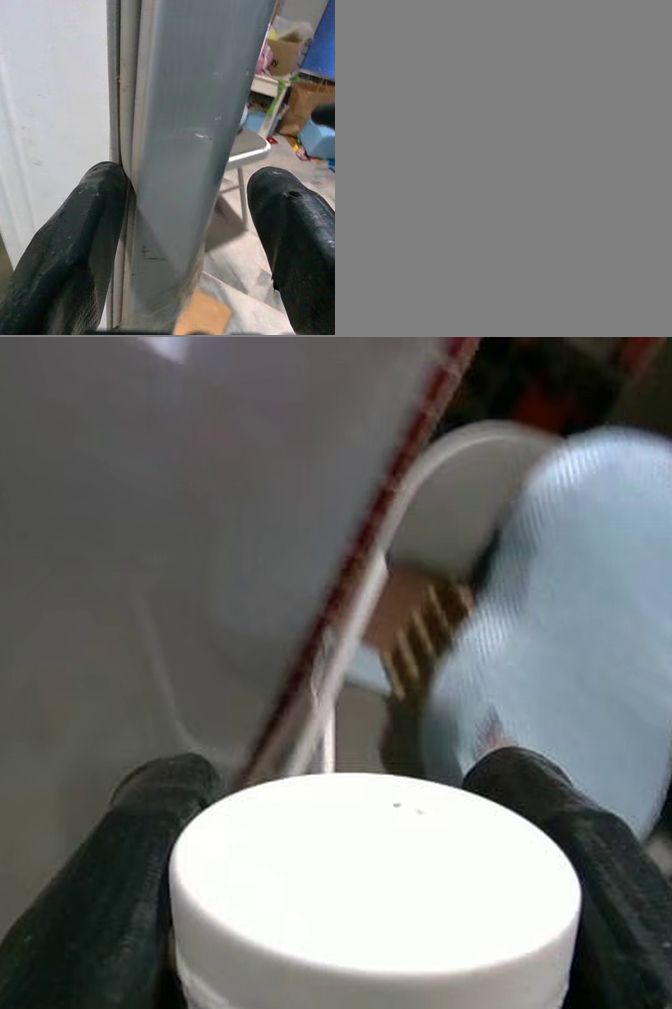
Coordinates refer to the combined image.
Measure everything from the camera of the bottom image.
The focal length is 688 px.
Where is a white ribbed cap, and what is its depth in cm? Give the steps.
Position in the image: (375, 929)
Opposite edges: (176, 965), (570, 965)
Size in pixels = 570 - 176 = 394 px
True size ≈ 3.4 cm
Distance = focal length * true size / size in pixels = 688 * 3.4 / 394 = 5.9 cm
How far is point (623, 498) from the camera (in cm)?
65.2
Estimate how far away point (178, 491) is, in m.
0.289
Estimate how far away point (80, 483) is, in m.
0.271
